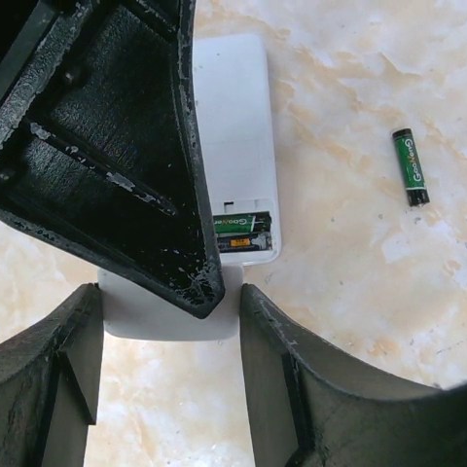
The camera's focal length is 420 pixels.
Input: gripper to the battery at column 405, row 141: go left or go right?
Output: Right
